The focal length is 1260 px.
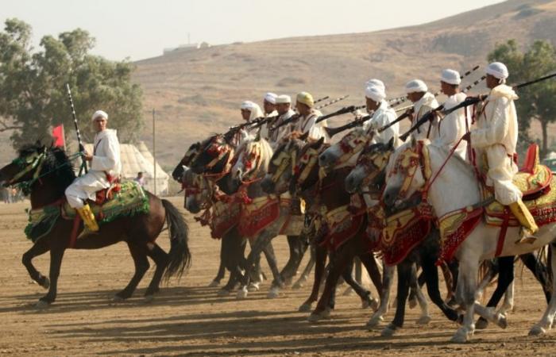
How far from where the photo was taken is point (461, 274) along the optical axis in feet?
41.6

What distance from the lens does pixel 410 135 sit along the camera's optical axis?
15.2 meters

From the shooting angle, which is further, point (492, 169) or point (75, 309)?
point (75, 309)

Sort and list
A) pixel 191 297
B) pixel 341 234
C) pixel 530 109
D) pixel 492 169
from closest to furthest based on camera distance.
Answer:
pixel 492 169 → pixel 341 234 → pixel 191 297 → pixel 530 109

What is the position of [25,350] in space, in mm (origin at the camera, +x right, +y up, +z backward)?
(-2674, -1818, -13297)

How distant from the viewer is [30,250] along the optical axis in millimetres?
17844

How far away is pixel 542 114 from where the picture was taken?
6456 cm

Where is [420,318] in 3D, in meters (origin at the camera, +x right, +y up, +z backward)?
(1.64, -1.61, -14.45)

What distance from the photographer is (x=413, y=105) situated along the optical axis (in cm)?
1547

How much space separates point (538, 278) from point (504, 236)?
1.68m

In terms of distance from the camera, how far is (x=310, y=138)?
1653cm

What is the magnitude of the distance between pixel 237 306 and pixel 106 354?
4.45 metres

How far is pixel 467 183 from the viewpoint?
42.1 feet

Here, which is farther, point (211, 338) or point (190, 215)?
point (190, 215)

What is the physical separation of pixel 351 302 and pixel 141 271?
131 inches

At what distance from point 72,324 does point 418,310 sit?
4.30 meters

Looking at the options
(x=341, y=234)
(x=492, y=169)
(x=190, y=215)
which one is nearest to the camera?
(x=492, y=169)

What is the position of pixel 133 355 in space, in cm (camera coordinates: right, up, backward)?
(-144, -177, -1254)

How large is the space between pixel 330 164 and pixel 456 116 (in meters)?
1.76

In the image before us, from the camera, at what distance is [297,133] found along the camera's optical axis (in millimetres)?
16672

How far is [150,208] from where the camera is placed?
18156 millimetres

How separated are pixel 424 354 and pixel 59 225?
729 cm

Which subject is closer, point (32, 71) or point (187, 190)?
point (187, 190)
